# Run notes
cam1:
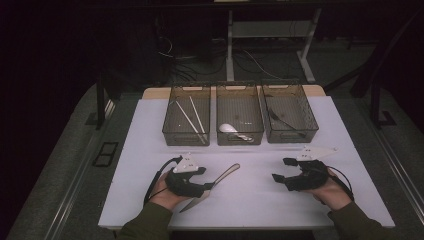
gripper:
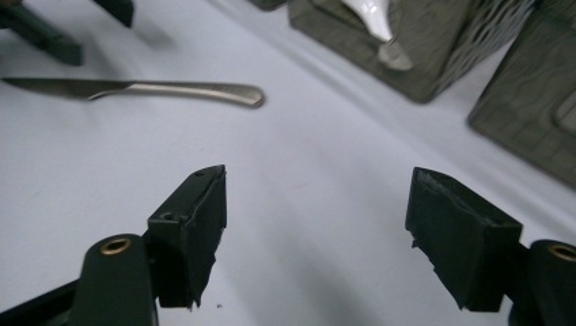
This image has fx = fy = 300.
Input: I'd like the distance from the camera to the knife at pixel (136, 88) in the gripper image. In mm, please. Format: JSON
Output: {"answer_mm": 230}
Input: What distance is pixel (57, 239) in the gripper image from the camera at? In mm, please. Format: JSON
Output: {"answer_mm": 167}
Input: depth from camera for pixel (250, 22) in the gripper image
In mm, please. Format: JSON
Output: {"answer_mm": 279}
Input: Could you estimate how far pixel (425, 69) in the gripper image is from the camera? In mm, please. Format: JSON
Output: {"answer_mm": 183}
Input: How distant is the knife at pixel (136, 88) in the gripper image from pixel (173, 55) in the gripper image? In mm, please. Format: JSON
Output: {"answer_mm": 50}
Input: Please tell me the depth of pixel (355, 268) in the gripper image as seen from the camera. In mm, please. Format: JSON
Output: {"answer_mm": 145}
